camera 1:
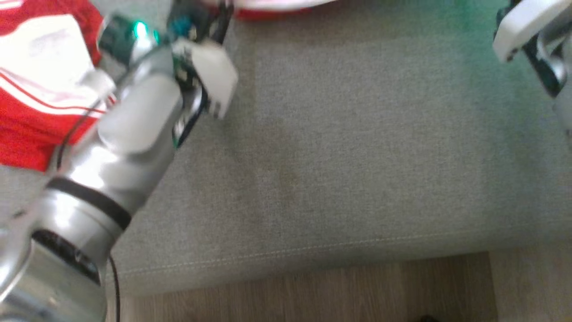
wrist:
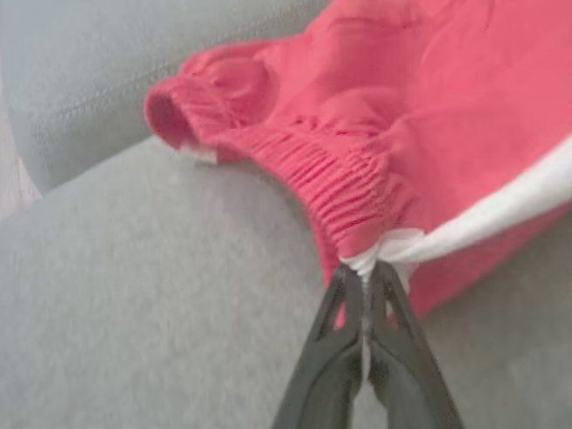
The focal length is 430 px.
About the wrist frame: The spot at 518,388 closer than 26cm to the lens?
Yes.
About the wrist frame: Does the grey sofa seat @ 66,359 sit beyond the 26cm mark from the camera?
No.
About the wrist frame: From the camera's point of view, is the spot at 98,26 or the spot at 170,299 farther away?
The spot at 98,26.
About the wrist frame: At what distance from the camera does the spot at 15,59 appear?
43.1cm.
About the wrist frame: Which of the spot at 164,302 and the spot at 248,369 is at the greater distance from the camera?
The spot at 164,302.
